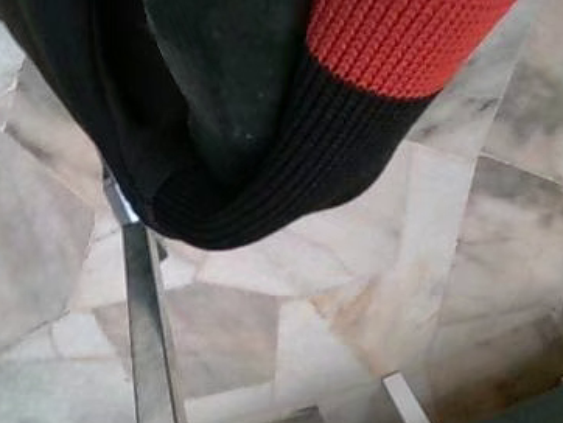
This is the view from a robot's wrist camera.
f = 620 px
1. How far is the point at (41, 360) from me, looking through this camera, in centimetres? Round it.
91 centimetres
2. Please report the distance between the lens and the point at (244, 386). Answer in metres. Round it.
1.05 metres
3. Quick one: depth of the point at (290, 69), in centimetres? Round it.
7 centimetres
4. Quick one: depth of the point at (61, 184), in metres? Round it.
0.77 metres
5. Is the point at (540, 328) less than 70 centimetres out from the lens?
No
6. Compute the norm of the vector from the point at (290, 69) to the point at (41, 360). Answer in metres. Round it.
0.94 metres
